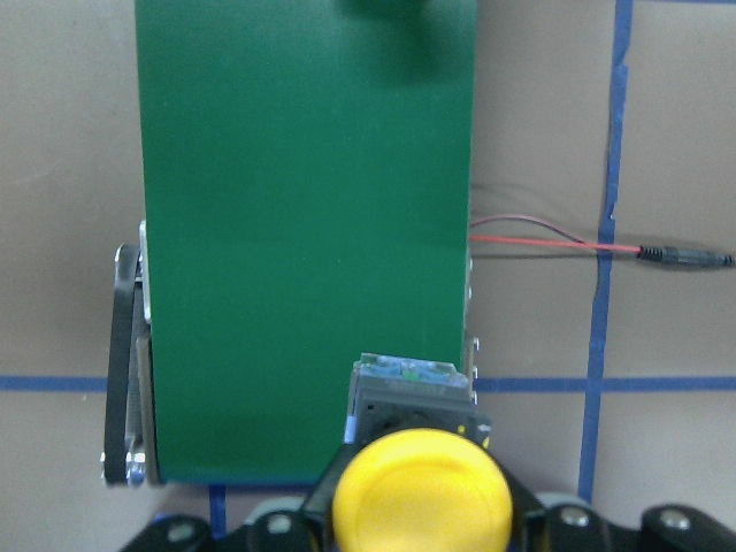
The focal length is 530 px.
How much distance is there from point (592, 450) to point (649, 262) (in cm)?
12.4

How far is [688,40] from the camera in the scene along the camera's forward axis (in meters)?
0.307

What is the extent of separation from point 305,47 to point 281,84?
0.019m

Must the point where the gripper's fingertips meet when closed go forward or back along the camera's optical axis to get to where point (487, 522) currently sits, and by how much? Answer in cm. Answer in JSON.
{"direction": "back", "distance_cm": 4.9}

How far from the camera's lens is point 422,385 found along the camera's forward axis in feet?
0.527

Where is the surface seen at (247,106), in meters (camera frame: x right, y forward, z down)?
(-0.056, 0.236, -0.074)

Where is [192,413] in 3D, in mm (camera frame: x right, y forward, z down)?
(-88, 256, 68)

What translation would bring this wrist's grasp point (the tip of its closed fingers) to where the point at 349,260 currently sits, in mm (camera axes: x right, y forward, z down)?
(-23, 88, -66)

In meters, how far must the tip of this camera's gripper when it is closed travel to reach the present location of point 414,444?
0.039

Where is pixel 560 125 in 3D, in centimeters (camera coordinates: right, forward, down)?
(10.9, 31.2, -8.6)

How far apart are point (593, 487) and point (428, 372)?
24.1cm

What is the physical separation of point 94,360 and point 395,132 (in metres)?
0.230

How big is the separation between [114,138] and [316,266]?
0.155m

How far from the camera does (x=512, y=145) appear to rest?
1.027 feet

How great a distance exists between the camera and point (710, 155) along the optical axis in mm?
316

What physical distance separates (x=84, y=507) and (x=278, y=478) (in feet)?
0.532

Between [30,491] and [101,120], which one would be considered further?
[30,491]

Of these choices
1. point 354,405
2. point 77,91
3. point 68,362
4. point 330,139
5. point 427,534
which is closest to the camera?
point 427,534

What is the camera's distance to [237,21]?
0.231m

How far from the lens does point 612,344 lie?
33.1 centimetres

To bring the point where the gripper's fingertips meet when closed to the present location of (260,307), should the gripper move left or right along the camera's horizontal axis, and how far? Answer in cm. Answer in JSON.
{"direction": "left", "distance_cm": 6.4}

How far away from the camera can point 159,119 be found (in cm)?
23.5

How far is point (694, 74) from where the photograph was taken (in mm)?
310

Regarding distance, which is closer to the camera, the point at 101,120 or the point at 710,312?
the point at 101,120

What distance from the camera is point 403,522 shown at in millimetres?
117

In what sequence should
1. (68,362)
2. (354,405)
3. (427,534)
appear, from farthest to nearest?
(68,362)
(354,405)
(427,534)

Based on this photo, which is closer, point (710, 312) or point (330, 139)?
point (330, 139)
